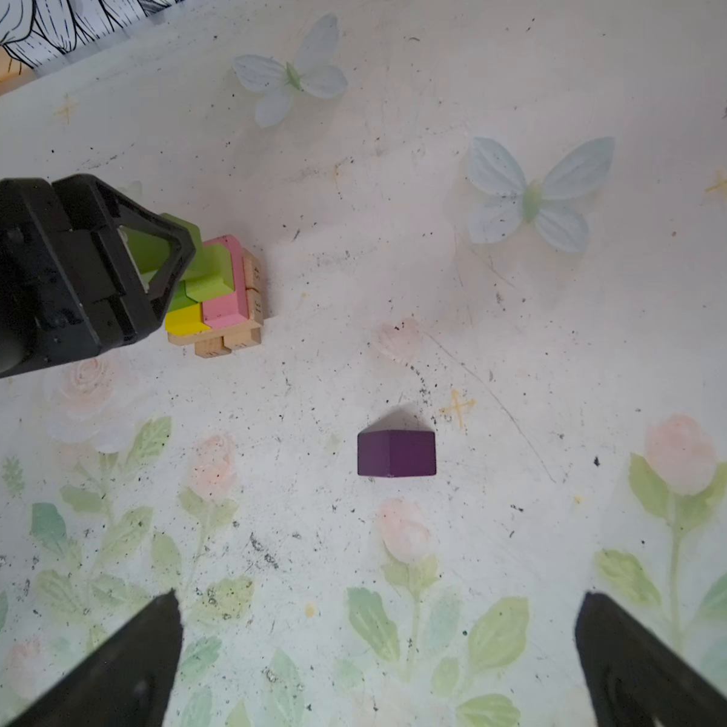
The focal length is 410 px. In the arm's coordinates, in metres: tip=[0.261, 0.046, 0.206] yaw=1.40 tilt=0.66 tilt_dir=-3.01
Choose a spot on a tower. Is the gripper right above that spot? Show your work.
Tower: pixel (219, 302)
Where the gripper would land: (440, 509)
Offset right in the picture: about -0.152 m
Offset up in the picture: about 0.137 m
Picture right, in the arm's axes = (cos(yaw), sin(yaw)) = (cos(1.40), sin(1.40)) = (0.170, 0.985)
Picture up, in the arm's axes = (-sin(yaw), cos(yaw)) = (-0.985, 0.170)
Move = offset right * picture right + offset up * picture up = -0.152 * (0.170, 0.985) + 0.137 * (-0.985, 0.170) = (-0.161, -0.126) m
Goal = tip + move = (0.261, 0.046) + (-0.161, -0.126) = (0.100, -0.080) m
Length of the move = sqrt((-0.161)^2 + (-0.126)^2) = 0.204 m
Lined up (within 0.02 m)? 0.204 >= 0.02, so no
